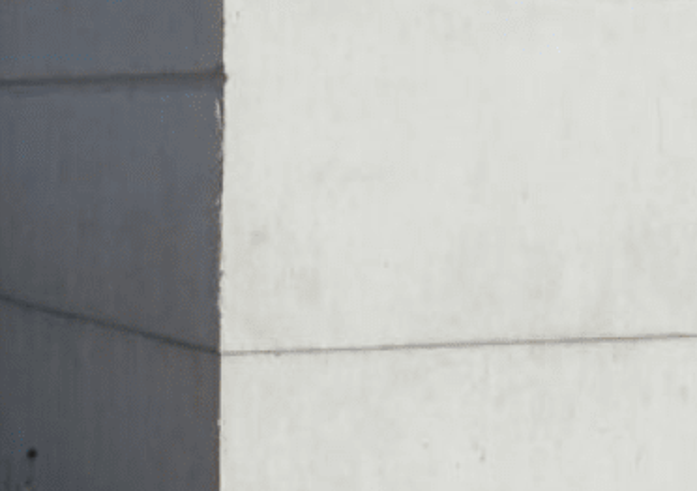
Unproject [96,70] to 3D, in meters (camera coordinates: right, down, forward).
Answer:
(-0.92, -0.64, 6.68)

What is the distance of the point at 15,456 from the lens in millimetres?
7388

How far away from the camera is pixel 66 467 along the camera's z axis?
271 inches

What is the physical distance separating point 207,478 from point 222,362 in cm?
39

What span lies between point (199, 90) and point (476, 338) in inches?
49.6

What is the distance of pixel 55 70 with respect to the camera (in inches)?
276

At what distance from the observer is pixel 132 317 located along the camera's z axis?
639 centimetres

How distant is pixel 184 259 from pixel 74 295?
1000mm

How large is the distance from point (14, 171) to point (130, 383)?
143 cm

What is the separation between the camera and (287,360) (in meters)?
5.89

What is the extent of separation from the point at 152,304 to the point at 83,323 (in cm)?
64

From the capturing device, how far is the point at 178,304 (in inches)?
238

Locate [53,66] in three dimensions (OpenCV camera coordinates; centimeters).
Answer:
(-113, -68, 703)

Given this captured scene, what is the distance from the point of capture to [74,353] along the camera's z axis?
6.85m

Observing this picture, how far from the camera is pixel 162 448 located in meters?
6.15

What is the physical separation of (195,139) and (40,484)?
6.17 ft

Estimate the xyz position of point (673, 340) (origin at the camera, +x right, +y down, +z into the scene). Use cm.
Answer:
(118, 34, 662)

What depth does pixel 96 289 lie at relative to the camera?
263 inches
